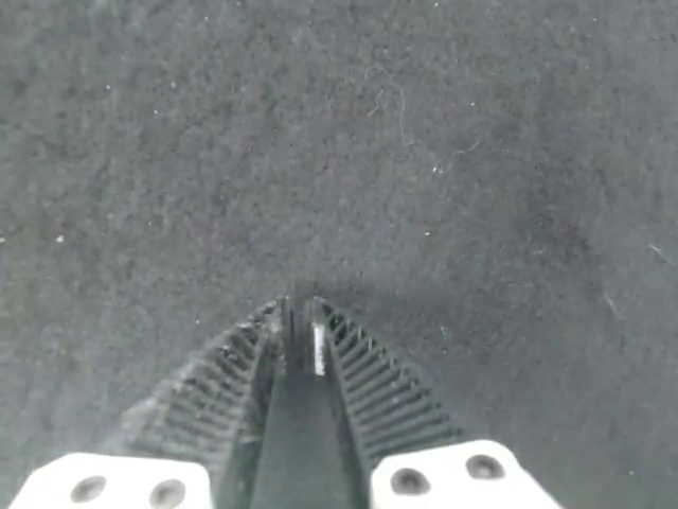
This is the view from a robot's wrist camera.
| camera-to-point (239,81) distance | 14.4 cm. |
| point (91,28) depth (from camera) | 13.7 cm. |
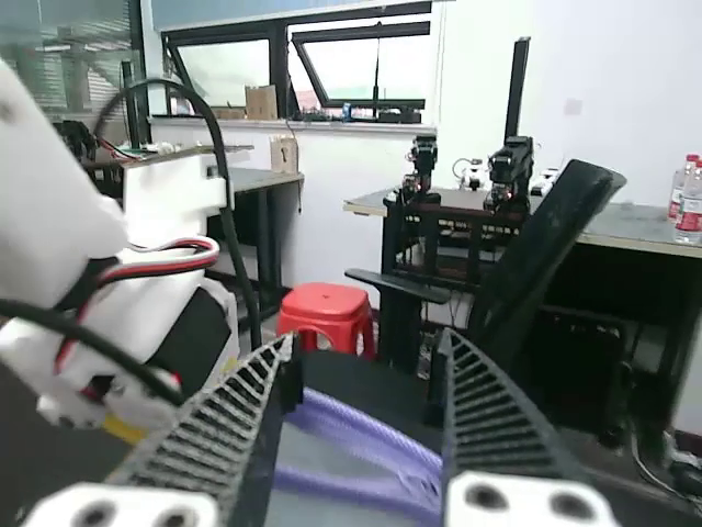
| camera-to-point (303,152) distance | 224.3 cm. |
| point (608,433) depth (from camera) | 172.5 cm. |
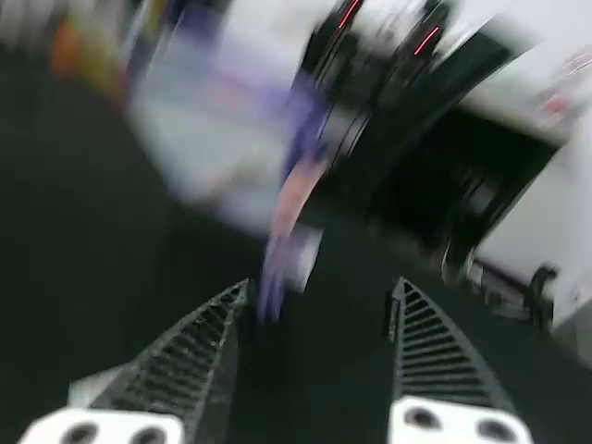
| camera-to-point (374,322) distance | 37.2 cm. |
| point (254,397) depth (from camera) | 29.3 cm. |
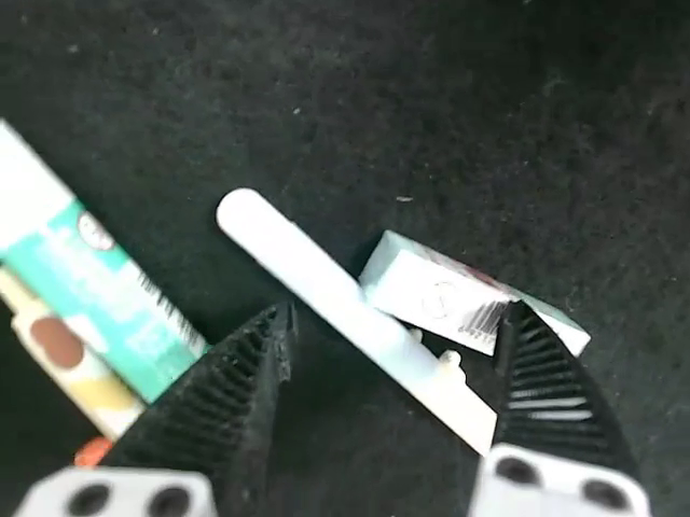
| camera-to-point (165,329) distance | 11.8 cm. |
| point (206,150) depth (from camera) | 11.6 cm. |
